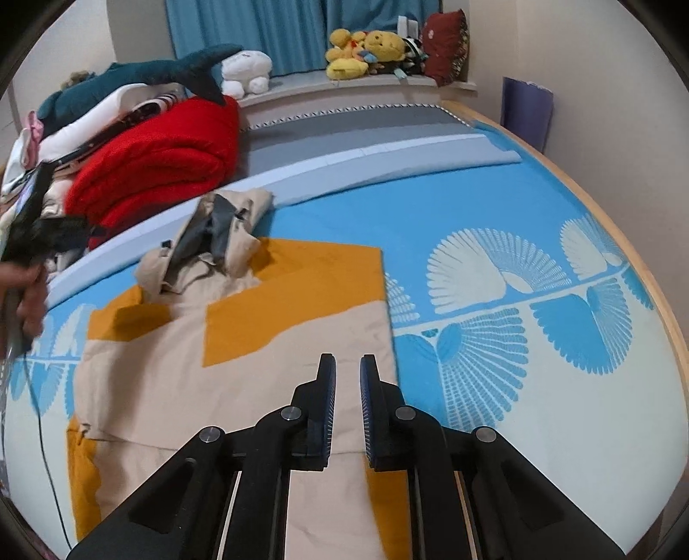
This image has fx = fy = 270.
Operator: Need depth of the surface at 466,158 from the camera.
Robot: Roughly 556 mm.
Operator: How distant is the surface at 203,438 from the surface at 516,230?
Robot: Roughly 526 mm.
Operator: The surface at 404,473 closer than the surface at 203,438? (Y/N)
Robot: N.
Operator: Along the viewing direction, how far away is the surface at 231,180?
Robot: Roughly 605 mm.
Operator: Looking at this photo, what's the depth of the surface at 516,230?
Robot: Roughly 412 mm.
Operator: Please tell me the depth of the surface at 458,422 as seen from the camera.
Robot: Roughly 246 mm.
